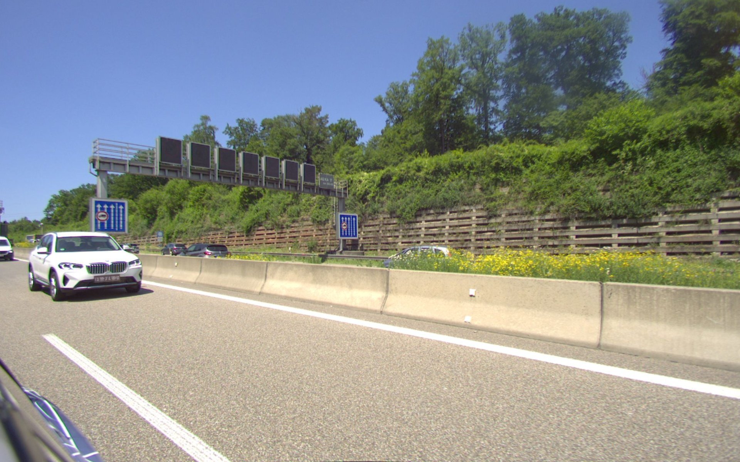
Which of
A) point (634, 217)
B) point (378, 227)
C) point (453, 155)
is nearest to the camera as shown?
point (634, 217)

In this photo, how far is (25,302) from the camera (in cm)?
915

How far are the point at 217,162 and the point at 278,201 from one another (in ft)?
74.6

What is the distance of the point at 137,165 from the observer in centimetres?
2320

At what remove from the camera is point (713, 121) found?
21826 millimetres

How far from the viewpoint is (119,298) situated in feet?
31.2

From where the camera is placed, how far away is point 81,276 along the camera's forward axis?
10389 millimetres

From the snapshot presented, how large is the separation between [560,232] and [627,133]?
7.32 m

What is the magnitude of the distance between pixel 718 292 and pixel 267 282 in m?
8.37

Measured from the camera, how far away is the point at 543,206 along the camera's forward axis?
27451 millimetres

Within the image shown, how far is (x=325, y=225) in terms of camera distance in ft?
139

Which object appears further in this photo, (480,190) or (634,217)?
(480,190)

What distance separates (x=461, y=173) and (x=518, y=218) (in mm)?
6590

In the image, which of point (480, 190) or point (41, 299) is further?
point (480, 190)

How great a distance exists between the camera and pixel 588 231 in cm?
2531

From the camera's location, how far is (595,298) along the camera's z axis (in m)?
5.00

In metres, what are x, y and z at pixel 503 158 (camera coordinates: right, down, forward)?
(10.89, -5.42, 30.08)

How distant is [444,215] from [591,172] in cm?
1120

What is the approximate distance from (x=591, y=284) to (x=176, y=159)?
25023mm

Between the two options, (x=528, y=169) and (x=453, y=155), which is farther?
(x=453, y=155)

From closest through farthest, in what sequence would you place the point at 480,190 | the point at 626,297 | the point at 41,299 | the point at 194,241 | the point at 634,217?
the point at 626,297, the point at 41,299, the point at 634,217, the point at 480,190, the point at 194,241

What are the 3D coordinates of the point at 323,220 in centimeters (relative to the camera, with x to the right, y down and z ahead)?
(-454, -103, 4234)

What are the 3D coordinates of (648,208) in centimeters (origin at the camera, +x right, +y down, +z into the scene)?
(1727, -125, 2334)
